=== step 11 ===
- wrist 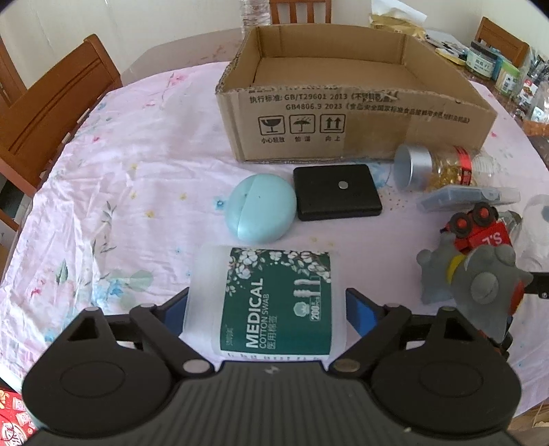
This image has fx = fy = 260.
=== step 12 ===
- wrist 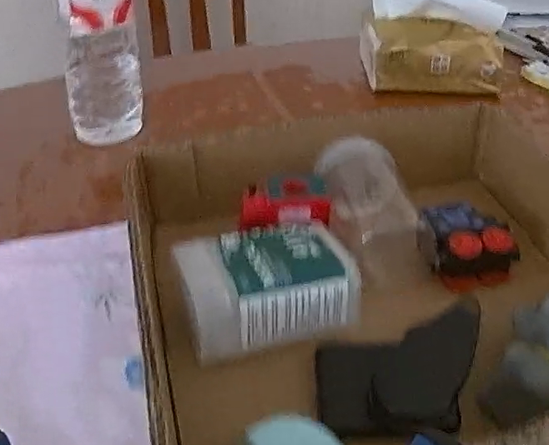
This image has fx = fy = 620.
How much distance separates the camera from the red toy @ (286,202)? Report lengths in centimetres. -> 33.9 centimetres
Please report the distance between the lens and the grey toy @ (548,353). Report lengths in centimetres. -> 26.5 centimetres
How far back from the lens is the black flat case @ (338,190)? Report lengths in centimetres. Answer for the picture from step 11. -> 19.7 centimetres
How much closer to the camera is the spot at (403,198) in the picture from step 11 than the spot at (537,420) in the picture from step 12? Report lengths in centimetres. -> 5.3 centimetres
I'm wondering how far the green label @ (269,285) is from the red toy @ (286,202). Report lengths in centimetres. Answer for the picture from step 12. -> 6.9 centimetres
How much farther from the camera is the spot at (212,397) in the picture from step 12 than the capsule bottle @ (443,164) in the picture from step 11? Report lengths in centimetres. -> 12.2 centimetres
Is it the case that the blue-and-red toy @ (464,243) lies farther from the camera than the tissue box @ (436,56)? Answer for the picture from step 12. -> nope
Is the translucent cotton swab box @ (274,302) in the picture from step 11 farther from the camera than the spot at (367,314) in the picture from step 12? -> nope
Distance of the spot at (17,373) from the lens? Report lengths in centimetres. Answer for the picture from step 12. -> 31.3 centimetres
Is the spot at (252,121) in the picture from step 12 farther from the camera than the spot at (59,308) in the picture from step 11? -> yep
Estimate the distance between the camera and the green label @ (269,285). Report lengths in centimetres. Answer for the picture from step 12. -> 28.4 centimetres
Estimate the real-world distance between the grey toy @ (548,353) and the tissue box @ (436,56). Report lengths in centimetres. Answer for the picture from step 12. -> 36.9 centimetres
